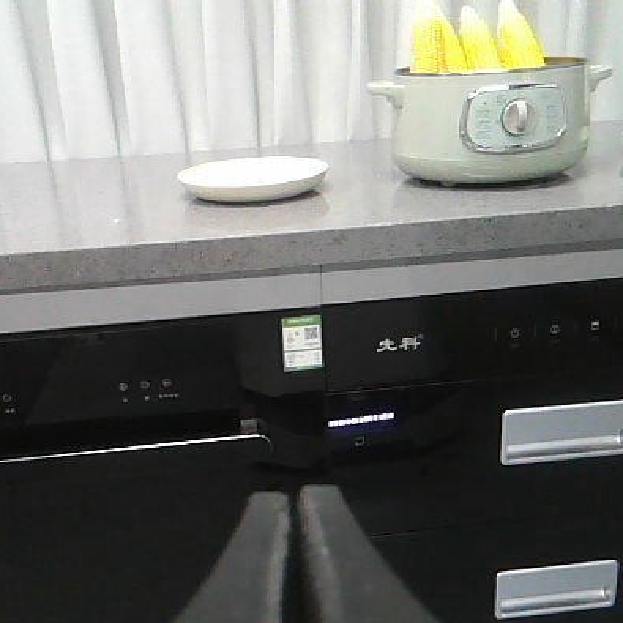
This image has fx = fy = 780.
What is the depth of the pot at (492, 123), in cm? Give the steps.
Real span ~ 12.4 cm
Edge pixels: (489, 71), (497, 181)
Span in the image = sqrt((497 - 489)**2 + (181 - 71)**2) = 110 px
Depth = focal length * real span / span in the image = 780 * 12.4 / 110 = 87.9 cm
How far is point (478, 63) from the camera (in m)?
1.041
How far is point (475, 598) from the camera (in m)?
1.044
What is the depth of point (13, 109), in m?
1.360
